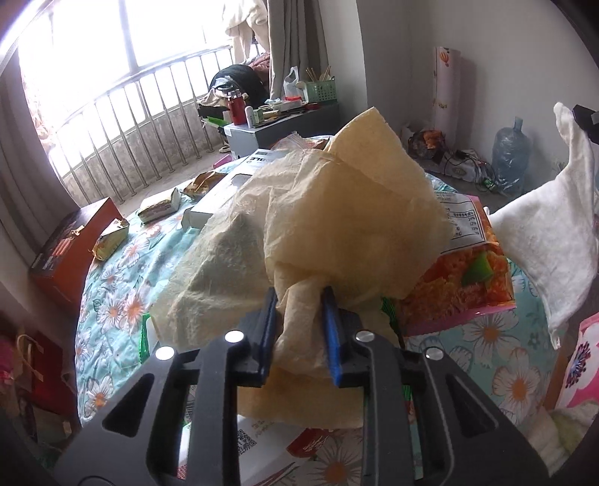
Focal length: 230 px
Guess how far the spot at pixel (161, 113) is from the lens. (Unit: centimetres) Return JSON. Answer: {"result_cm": 158.0}
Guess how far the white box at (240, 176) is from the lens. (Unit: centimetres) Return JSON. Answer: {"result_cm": 29.1}
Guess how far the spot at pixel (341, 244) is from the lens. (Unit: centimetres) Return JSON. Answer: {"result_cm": 11.0}
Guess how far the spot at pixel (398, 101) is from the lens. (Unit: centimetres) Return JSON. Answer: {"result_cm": 125.8}
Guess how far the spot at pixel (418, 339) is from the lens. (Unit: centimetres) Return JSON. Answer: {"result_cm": 16.0}
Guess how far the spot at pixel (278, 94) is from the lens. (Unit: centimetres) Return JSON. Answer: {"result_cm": 117.5}
